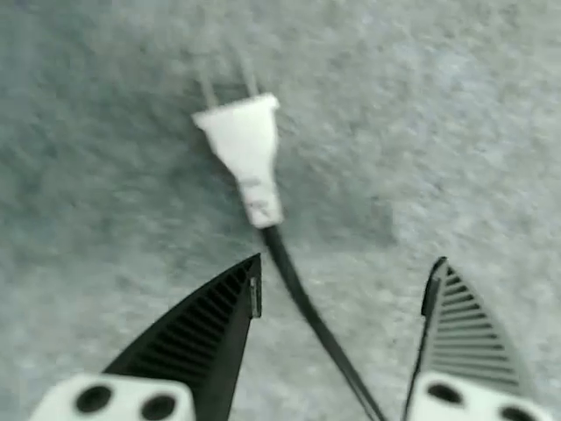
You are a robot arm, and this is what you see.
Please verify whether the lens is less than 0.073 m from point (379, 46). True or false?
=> false
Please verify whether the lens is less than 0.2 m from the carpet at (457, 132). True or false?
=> true
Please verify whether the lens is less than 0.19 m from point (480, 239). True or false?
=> true
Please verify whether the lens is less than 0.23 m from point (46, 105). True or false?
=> true
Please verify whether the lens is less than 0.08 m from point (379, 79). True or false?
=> false
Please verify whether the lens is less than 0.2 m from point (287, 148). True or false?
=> true
